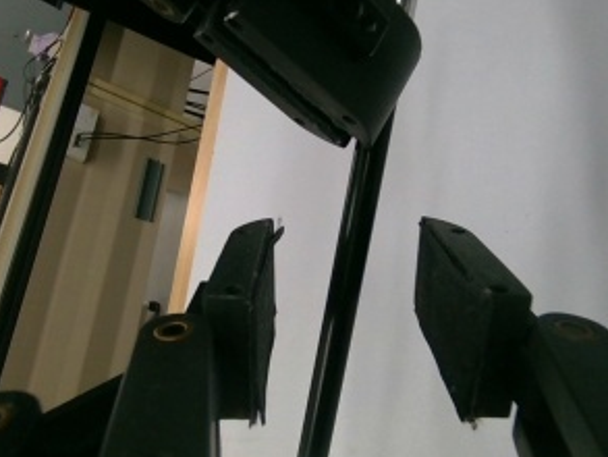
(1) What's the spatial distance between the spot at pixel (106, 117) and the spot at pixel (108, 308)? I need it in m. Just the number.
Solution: 0.60
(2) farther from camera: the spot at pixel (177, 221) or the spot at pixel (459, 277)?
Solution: spot at pixel (177, 221)
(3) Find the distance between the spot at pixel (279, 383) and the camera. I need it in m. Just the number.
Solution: 0.26
